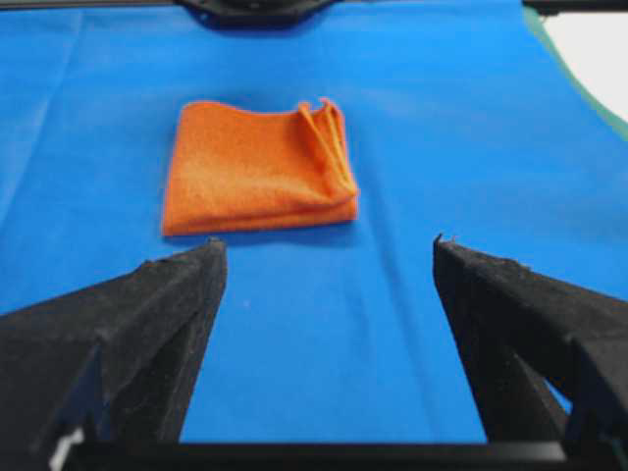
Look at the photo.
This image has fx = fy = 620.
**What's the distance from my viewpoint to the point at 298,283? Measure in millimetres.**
About 423 mm.

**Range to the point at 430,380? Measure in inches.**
About 14.5 in.

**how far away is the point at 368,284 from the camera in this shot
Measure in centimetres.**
About 42.3 cm.

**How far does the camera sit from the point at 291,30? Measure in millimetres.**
About 695 mm.

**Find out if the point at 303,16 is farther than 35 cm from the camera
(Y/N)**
Y.

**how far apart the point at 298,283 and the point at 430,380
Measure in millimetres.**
About 109 mm.

